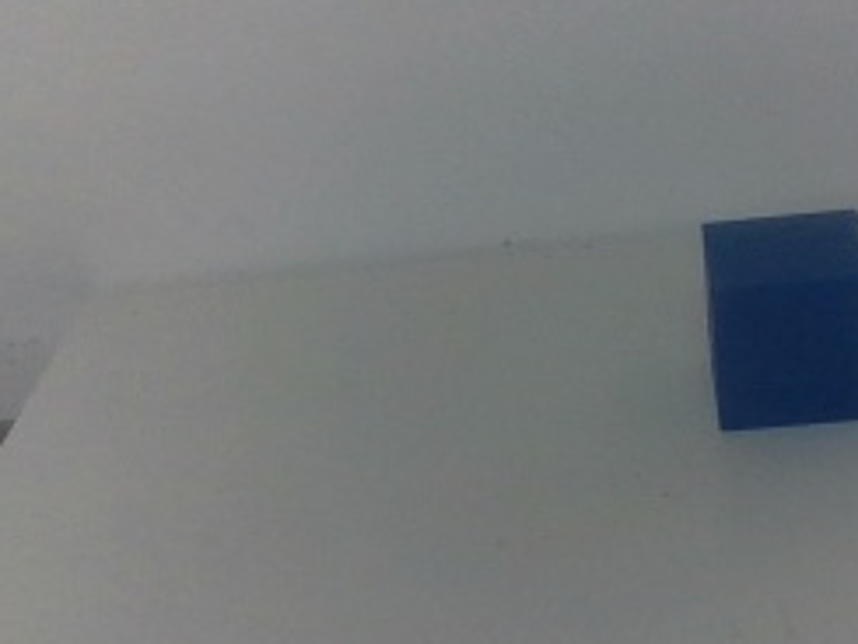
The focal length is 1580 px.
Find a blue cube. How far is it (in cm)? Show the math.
Position in the image: (786, 264)
Opposite edges: (785, 219), (804, 421)
Span in pixels = sqrt((804 - 785)^2 + (421 - 219)^2) = 203 px
Actual span: about 6.6 cm
Distance from the camera = focal length * actual span / span in pixels = 1580 * 6.6 / 203 = 51.4 cm
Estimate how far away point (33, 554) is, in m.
0.50
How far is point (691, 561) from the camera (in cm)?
45.9
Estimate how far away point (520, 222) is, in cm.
65.4
